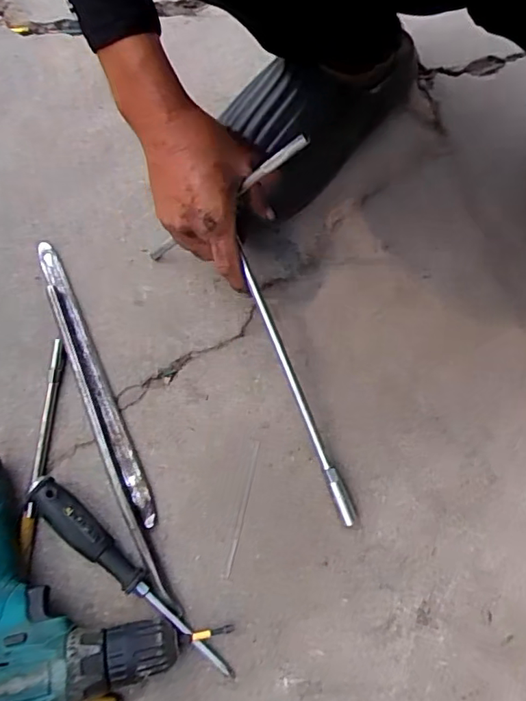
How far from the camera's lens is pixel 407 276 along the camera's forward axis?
0.52m

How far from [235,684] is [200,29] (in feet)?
2.23

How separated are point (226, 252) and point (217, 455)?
174mm

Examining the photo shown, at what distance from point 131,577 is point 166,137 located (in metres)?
0.34

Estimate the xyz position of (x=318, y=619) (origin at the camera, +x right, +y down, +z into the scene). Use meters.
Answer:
(0.044, 0.212, 0.418)

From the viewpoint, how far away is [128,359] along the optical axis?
1.594 ft

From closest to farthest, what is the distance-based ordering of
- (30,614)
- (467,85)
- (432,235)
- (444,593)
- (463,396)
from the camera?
(30,614) → (444,593) → (463,396) → (432,235) → (467,85)

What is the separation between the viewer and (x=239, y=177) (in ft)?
1.42

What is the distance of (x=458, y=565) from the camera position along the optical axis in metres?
0.43

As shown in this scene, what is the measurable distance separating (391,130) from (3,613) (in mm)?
566

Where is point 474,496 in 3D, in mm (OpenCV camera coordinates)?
(179, 124, 449)

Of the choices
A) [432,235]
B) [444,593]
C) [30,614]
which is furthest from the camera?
[432,235]

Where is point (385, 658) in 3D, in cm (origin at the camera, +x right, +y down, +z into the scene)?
(9.4, 23.7, 40.7)

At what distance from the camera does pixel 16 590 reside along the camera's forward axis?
384 millimetres

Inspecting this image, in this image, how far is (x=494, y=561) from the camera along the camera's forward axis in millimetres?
432

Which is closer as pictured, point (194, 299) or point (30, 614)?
point (30, 614)

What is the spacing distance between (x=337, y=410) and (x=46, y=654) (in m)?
0.29

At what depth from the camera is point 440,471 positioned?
45.4 cm

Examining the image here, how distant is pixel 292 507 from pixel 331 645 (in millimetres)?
107

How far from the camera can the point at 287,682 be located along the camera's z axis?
1.319 ft

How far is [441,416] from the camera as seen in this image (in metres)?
0.47

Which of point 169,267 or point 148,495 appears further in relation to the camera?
point 169,267

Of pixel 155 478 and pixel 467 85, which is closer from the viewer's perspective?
pixel 155 478
